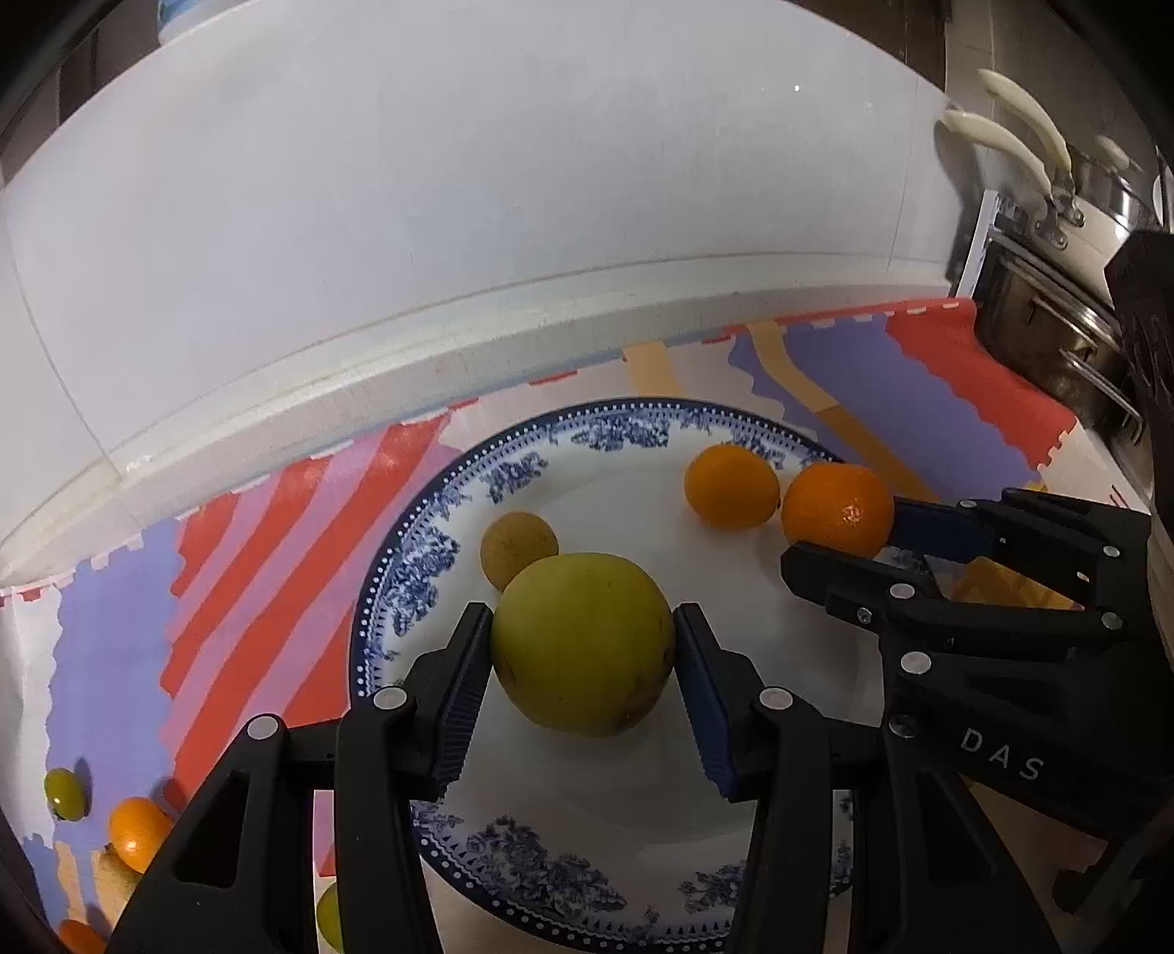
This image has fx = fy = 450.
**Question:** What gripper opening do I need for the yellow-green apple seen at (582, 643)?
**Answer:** roughly 4.3 cm

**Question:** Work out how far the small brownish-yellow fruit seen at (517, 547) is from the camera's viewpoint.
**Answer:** roughly 14.8 cm

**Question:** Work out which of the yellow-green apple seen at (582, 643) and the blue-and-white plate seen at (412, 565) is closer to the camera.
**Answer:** the yellow-green apple

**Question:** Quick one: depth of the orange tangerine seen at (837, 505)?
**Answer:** roughly 12.6 cm

